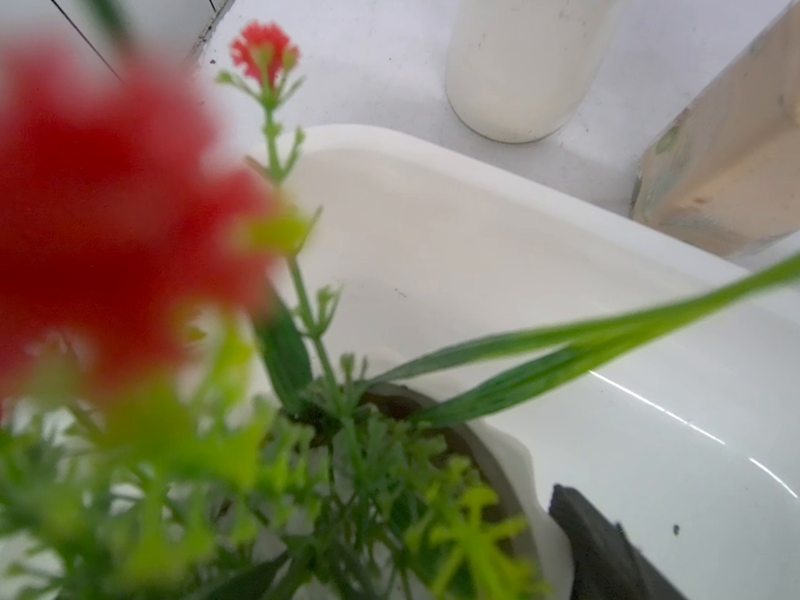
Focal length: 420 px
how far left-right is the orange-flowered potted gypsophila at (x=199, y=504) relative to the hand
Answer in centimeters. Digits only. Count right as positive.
-2.9
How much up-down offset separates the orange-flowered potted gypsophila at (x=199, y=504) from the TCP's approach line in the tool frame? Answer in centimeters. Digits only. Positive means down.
-1.8
